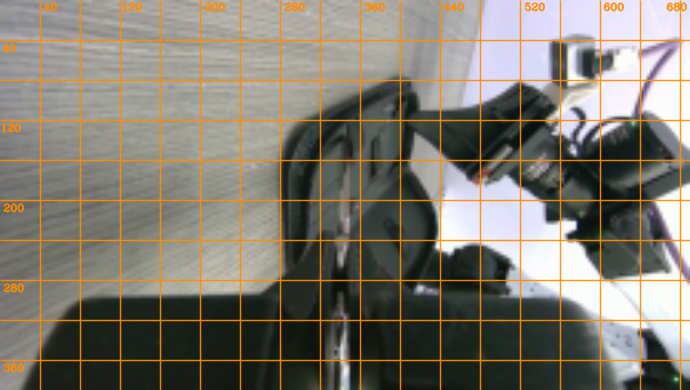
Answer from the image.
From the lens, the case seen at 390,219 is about thirty-four centimetres away.
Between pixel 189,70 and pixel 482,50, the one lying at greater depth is pixel 482,50.
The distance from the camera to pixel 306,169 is twenty-one centimetres.
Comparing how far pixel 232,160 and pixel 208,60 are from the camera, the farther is pixel 232,160.
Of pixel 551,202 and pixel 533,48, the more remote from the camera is pixel 533,48.
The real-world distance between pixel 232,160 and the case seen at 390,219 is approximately twenty-one centimetres.
